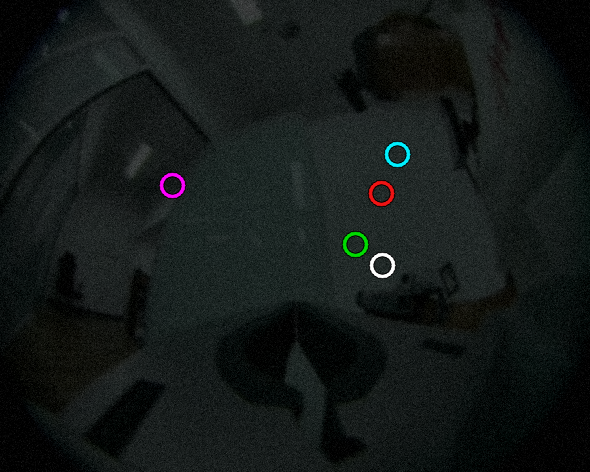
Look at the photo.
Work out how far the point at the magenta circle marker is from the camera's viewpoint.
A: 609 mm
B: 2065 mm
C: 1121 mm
B: 2065 mm

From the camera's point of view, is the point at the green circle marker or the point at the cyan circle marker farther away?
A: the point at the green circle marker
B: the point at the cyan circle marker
B: the point at the cyan circle marker

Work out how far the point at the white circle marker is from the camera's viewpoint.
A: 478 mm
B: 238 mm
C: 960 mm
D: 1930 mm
A: 478 mm

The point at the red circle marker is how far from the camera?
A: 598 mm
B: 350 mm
A: 598 mm

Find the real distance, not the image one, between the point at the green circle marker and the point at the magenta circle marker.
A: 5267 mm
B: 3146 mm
B: 3146 mm

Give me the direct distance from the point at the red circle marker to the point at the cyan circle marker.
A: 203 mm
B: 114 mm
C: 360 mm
C: 360 mm

